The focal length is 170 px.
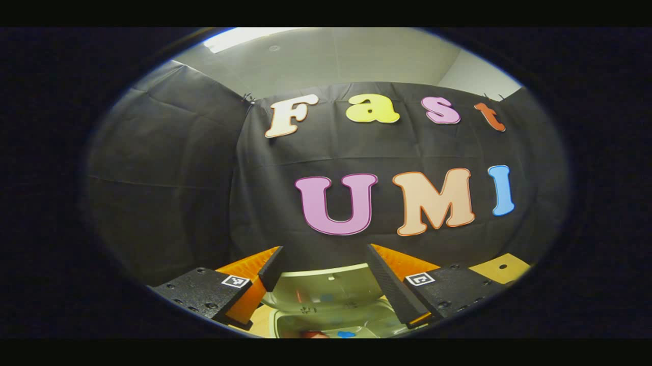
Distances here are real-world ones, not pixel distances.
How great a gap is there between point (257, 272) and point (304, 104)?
88.3cm

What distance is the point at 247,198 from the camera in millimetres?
715

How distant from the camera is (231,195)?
70.3 centimetres

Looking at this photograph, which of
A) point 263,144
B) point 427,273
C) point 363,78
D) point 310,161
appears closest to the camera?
point 427,273

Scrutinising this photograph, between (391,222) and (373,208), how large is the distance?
97 mm

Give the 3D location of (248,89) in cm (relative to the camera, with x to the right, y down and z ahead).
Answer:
(-93.0, -130.2, 142.2)

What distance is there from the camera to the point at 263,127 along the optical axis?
2.563ft

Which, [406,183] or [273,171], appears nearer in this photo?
[406,183]

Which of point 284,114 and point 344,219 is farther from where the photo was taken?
point 284,114

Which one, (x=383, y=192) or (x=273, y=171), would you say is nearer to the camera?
(x=383, y=192)

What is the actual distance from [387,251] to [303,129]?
2.344ft

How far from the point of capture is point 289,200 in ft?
2.19

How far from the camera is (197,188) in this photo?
528 millimetres

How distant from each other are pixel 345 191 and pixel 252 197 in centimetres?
44.4

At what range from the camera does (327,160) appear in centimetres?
64.8

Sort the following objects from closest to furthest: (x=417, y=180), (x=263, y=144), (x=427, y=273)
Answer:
1. (x=427, y=273)
2. (x=417, y=180)
3. (x=263, y=144)

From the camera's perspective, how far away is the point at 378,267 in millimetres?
105

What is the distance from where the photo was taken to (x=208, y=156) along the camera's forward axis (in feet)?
1.94

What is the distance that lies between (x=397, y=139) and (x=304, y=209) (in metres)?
0.52

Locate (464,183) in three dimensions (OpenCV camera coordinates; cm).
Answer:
(57.3, -0.8, 48.3)

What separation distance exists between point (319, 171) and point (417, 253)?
574mm

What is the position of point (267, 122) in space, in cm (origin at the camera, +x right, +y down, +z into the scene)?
(-32.8, -39.8, 78.8)

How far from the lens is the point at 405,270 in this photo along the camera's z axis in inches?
3.40
